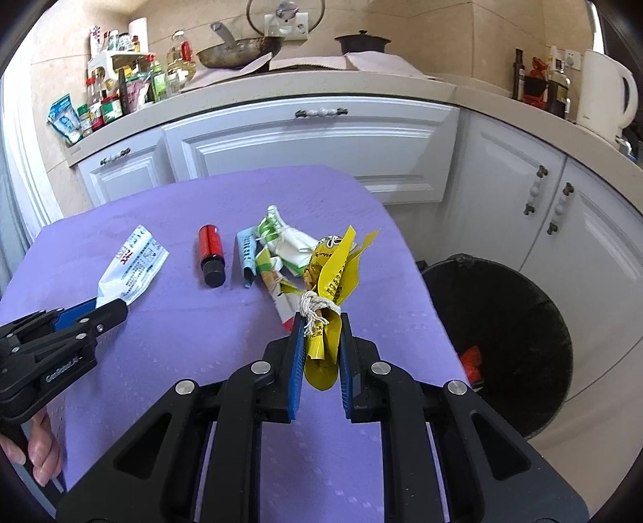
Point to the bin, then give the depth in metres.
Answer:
(519,282), 0.290 metres

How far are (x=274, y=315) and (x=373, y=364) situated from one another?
113 mm

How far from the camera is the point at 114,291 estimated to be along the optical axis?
14.3cm

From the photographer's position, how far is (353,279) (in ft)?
0.407

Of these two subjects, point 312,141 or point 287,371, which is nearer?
point 287,371

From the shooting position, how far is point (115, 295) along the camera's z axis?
0.143 meters

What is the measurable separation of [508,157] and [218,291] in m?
0.634

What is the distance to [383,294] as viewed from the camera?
18.6cm

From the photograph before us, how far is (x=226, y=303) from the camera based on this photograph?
187 millimetres

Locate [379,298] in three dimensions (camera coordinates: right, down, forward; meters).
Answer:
(0.043, 0.029, 0.183)

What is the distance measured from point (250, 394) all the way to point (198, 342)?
0.393 ft

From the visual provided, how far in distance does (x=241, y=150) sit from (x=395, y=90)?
0.412 meters

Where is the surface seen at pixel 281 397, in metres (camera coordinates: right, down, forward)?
(-0.012, 0.042, 0.067)

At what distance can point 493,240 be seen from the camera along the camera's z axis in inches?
21.40

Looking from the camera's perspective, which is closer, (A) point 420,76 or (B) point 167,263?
(B) point 167,263

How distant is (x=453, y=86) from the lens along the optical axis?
0.497 m

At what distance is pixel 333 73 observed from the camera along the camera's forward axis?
46.3 centimetres

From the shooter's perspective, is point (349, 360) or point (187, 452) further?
point (349, 360)
